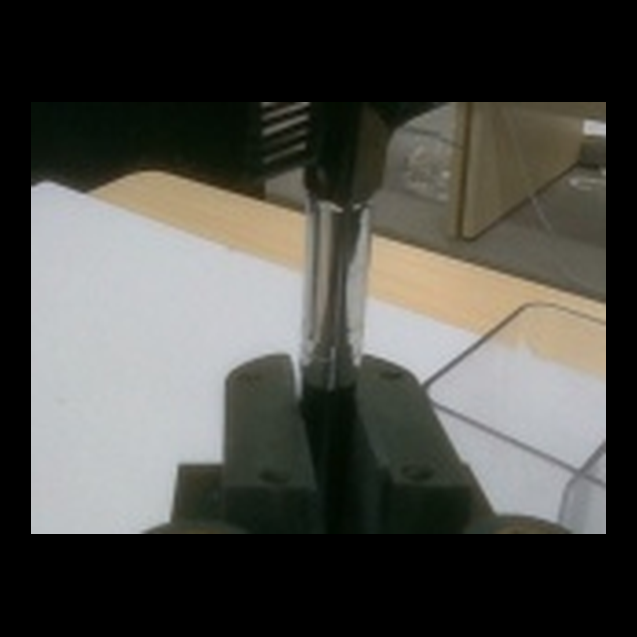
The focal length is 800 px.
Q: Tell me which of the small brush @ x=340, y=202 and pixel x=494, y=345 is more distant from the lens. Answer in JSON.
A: {"answer": "pixel x=494, y=345"}
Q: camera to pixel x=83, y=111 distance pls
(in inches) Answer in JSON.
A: {"answer_in": 49.1}
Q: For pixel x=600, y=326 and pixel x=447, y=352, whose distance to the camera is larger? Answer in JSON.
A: {"answer": "pixel x=447, y=352"}
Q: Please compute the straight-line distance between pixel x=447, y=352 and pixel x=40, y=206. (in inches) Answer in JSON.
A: {"answer_in": 12.9}
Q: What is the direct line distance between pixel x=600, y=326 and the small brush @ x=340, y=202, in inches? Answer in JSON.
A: {"answer_in": 6.6}
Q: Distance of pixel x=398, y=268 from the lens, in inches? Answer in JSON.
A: {"answer_in": 20.3}
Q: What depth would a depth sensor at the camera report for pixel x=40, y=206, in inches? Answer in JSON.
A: {"answer_in": 22.4}
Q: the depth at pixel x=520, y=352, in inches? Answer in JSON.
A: {"answer_in": 9.5}
